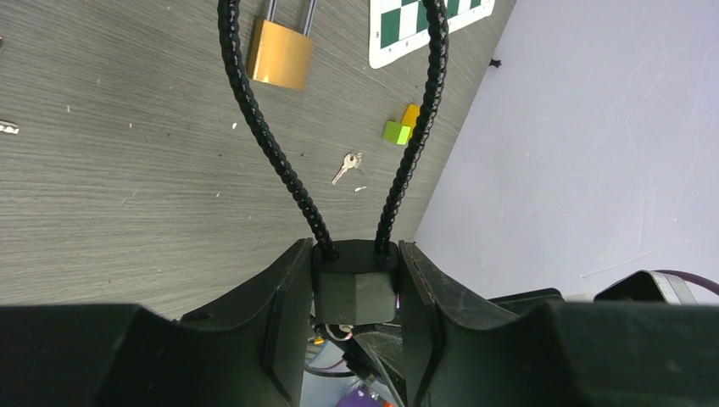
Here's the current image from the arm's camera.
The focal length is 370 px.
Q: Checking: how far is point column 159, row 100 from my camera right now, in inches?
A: About 9.7 inches
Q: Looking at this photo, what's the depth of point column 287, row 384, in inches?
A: About 3.6 inches
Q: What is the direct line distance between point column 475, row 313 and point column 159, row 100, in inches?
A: About 9.9 inches
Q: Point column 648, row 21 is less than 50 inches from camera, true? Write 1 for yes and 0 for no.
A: 1
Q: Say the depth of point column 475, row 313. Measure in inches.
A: About 2.9 inches
